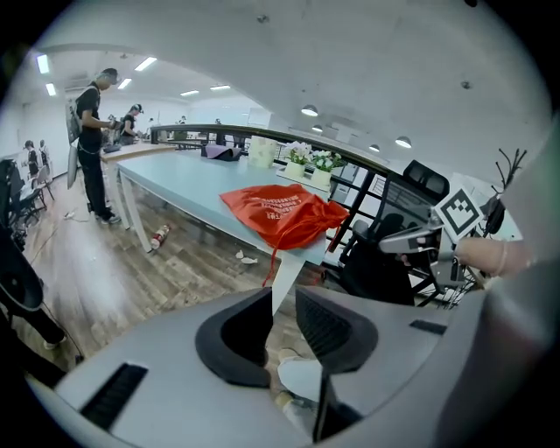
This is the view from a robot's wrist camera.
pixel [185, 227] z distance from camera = 118.0 cm.
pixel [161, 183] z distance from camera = 32.9 cm.
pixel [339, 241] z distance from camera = 118.8 cm.
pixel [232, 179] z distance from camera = 48.1 cm.
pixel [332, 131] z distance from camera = 500.0 cm.
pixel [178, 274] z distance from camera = 78.0 cm.
